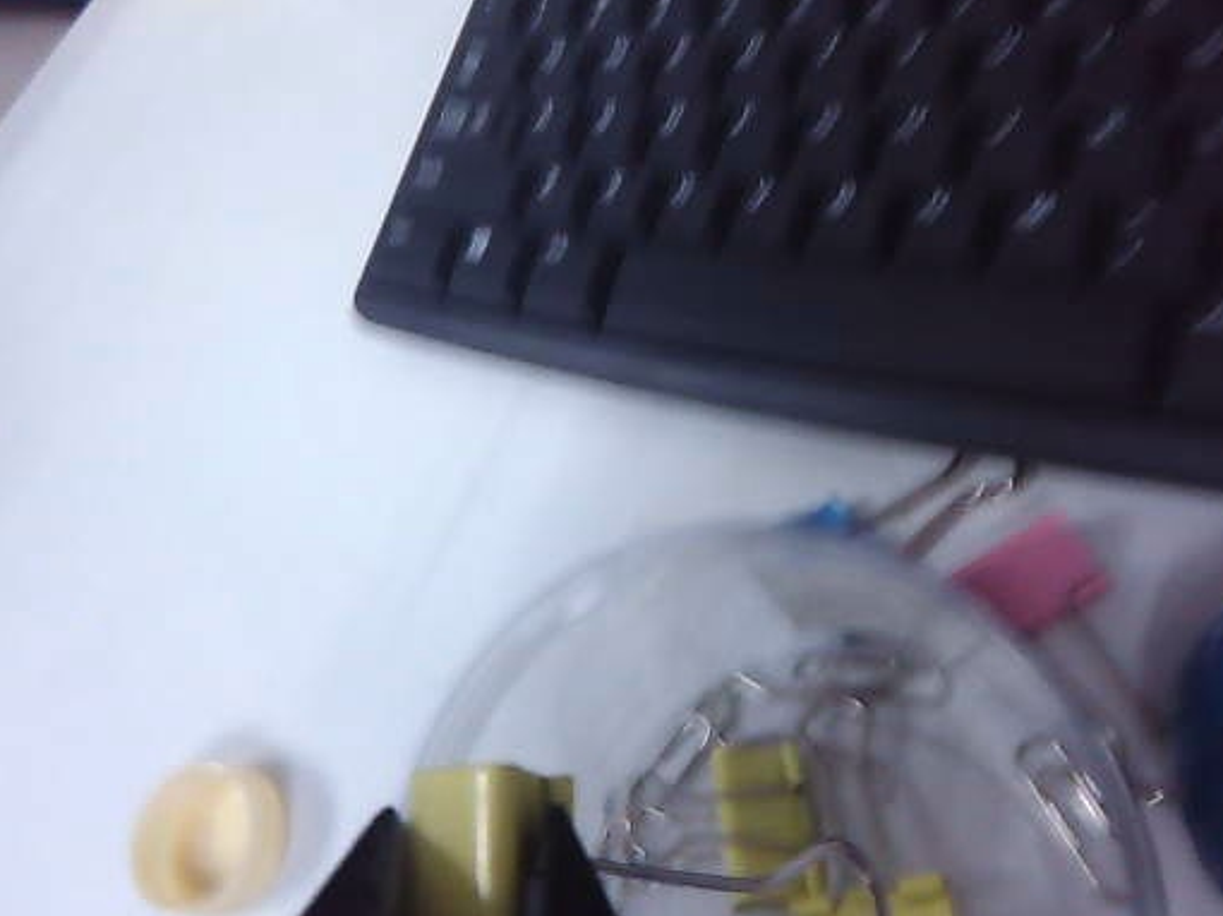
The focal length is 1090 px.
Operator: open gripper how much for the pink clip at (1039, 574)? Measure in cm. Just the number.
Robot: 2.0
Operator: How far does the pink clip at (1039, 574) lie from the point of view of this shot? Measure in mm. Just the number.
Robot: 195
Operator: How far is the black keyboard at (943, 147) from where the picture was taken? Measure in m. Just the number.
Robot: 0.227
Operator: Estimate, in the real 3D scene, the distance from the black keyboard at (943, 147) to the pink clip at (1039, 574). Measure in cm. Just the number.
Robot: 9.0
